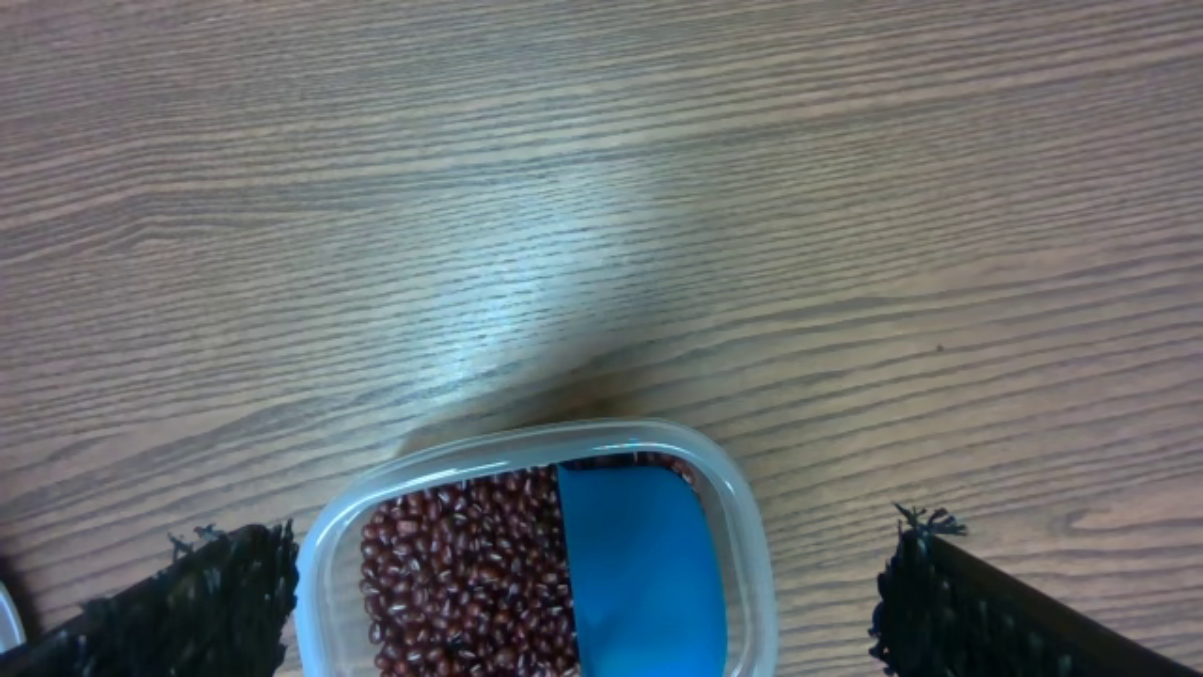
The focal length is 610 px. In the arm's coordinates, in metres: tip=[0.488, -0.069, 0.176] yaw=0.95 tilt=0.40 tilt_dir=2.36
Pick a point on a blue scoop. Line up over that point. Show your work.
Blue scoop: pixel (649, 610)
Going straight down, the gripper lands at: (574, 428)
Gap right in the image ≈ 0.023 m
Gap up in the image ≈ -0.053 m
Image right, in the arm's axes = (cos(yaw), sin(yaw)) = (cos(0.95), sin(0.95)) = (0.582, 0.813)
Image up, in the arm's axes = (-sin(yaw), cos(yaw)) = (-0.813, 0.582)
Move = gap right · image right + gap up · image up = 0.023 · (0.582, 0.813) + (-0.053) · (-0.813, 0.582) = (0.056, -0.012) m
New position = tip + move = (0.488, -0.069) + (0.056, -0.012) = (0.544, -0.081) m
Distance to move = √(0.056² + (-0.012)²) = 0.057 m
Lined up already (within 0.02 m)? 0.057 ≥ 0.02, so no
